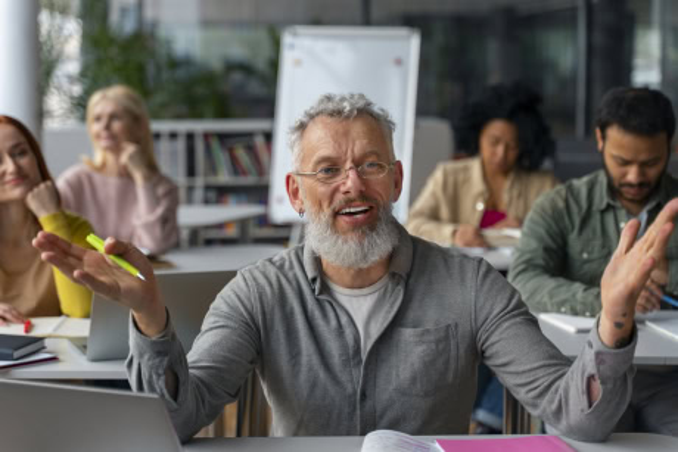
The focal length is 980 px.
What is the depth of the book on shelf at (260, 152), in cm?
787.5
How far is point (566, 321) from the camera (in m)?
2.674
